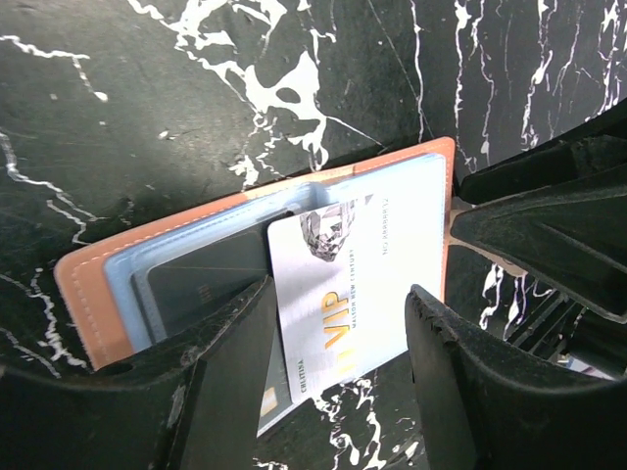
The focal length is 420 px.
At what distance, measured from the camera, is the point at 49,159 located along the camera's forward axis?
0.109 meters

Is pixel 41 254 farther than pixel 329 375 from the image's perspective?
No

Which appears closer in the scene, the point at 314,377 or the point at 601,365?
the point at 314,377

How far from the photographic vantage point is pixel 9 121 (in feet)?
0.335

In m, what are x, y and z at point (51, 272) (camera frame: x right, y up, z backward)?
(-0.070, -0.010, -0.118)

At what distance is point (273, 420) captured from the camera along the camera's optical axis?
0.575 feet

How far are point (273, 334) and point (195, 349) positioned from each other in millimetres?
65

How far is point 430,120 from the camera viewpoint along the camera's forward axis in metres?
0.188

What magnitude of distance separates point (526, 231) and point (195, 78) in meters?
0.142

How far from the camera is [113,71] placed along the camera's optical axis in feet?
0.363

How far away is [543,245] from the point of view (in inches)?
6.88

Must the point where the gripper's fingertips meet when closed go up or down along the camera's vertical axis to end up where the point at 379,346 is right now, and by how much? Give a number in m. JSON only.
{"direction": "down", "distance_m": 0.033}

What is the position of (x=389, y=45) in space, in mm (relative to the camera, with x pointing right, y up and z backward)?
(29, 72, -160)

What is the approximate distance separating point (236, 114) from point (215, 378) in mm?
82

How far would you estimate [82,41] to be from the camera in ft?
0.344

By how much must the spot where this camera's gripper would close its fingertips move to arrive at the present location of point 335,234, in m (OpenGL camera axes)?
(0.000, 0.019, -0.009)

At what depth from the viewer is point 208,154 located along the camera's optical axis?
0.132m

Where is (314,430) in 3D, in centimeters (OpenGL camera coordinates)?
(0.1, -9.8, -21.2)

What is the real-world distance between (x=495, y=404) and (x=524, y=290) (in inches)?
11.46

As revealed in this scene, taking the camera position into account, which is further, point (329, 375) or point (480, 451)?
point (329, 375)

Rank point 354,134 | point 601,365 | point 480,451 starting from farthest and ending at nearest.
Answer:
1. point 601,365
2. point 354,134
3. point 480,451

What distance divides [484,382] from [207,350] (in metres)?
0.054

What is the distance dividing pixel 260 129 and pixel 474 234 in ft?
0.349

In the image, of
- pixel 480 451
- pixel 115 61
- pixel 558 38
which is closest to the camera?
pixel 480 451

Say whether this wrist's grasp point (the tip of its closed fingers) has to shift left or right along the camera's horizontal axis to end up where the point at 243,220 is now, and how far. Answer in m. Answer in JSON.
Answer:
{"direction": "left", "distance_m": 0.031}

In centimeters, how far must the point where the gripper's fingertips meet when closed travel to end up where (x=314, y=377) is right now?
5.1

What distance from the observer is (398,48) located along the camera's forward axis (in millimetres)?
163
